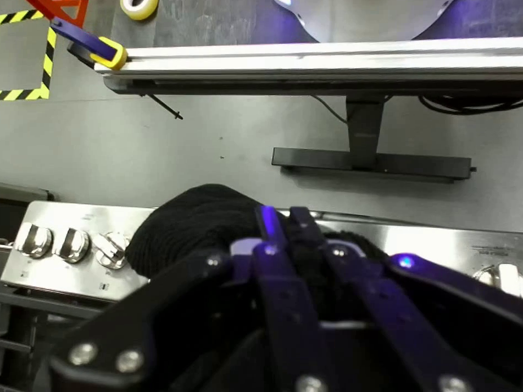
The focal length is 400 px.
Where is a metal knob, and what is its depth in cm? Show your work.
Location: (34, 237)
Edge pixels: (28, 255), (38, 226)
Size in the image = √((38 − 28)² + (255 − 226)²) = 31 px
Actual size ≈ 4.5 cm
Distance from the camera = focal length × actual size ÷ size in the image = 400 × 4.5 ÷ 31 = 58.1 cm
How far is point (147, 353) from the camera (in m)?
0.09
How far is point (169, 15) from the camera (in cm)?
46.7
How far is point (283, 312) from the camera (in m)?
0.09
